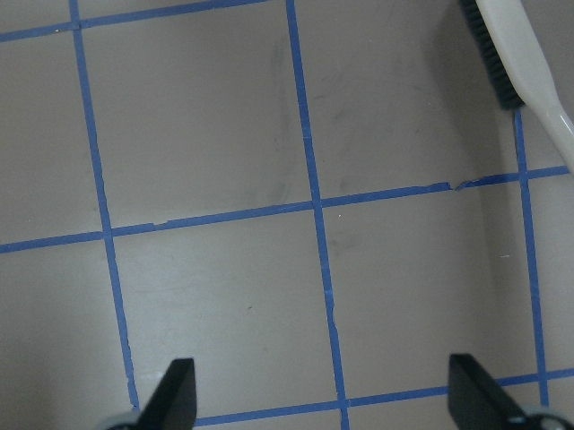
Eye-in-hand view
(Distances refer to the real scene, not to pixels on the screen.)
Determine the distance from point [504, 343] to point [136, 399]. Roughly 44.3 cm in a straight line.
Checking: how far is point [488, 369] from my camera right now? 49.1 cm from the camera.
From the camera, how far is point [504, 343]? Its depth is about 48.9 cm.
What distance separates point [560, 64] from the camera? Close to 46.8 cm.
